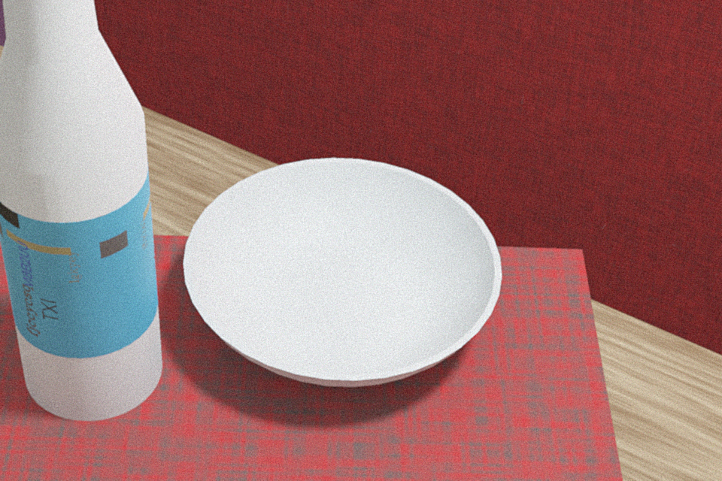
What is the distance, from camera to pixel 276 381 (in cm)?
60.6

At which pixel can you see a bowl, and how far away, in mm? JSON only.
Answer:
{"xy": [342, 271], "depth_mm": 653}

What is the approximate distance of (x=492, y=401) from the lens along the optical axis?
604 millimetres

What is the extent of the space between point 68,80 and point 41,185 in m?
0.04

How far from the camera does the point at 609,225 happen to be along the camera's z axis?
1091 mm

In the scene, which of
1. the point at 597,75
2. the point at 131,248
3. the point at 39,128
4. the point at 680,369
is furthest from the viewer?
the point at 597,75

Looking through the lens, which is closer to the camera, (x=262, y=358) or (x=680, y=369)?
(x=262, y=358)

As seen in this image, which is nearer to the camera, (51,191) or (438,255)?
(51,191)

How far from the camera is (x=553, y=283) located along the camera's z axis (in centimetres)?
66.0

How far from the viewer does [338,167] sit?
66.6cm

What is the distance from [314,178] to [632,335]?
0.555 feet

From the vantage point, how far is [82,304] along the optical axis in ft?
1.76

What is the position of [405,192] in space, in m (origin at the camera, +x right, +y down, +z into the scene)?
(0.022, -0.024, 0.664)

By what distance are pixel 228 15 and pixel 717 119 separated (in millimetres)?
432

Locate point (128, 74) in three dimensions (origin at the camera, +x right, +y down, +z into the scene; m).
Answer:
(-0.220, -0.157, 1.292)

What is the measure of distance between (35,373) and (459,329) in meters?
0.18

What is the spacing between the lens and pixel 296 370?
0.57 m

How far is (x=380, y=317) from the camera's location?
63.2 cm
